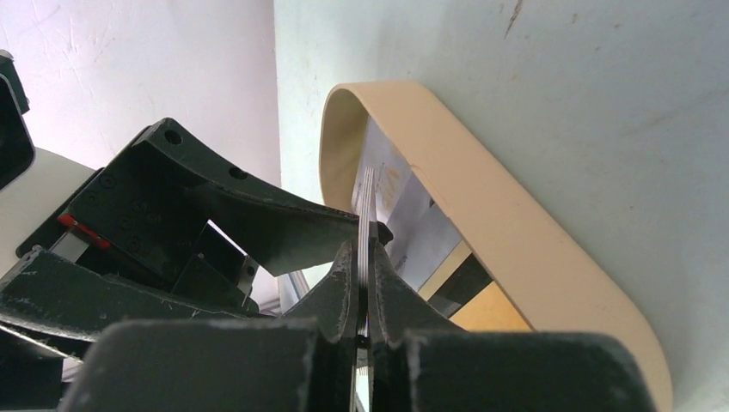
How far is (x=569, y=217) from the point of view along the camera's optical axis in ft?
0.427

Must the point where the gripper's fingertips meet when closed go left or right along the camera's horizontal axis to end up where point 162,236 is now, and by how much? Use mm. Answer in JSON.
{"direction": "left", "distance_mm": 89}

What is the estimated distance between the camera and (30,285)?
108mm

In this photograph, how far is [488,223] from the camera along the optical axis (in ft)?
0.398

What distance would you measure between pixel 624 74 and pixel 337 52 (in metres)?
0.207

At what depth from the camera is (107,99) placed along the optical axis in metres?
0.427

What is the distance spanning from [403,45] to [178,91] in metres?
0.367

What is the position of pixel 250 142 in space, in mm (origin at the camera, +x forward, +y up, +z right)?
(545, 93, -172)

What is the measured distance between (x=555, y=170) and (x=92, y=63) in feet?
1.555

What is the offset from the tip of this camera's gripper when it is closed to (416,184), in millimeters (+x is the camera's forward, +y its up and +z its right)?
(12, 26, 23)

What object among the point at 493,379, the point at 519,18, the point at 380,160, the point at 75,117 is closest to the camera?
the point at 493,379

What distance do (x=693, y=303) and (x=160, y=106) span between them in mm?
521

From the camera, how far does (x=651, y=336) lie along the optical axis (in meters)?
0.108

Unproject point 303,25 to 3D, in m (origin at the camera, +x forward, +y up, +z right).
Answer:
(0.323, 0.159, -0.056)

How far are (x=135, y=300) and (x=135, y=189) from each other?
2.25 inches

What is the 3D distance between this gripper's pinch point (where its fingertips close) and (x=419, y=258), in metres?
0.036

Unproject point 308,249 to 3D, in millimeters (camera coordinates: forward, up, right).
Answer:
(190, -22, -30)

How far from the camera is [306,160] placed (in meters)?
0.408

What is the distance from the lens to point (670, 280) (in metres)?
0.105

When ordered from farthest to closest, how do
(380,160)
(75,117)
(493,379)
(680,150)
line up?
(75,117)
(380,160)
(680,150)
(493,379)

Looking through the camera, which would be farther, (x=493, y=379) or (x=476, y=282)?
(x=476, y=282)

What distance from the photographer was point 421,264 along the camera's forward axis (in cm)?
17.2

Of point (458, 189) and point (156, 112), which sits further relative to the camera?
point (156, 112)

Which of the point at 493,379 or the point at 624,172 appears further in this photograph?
the point at 624,172

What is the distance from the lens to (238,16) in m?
0.429

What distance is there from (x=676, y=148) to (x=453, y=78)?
9.4 centimetres

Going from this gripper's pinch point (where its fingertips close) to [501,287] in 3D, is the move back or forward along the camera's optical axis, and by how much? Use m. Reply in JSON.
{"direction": "back", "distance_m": 0.044}
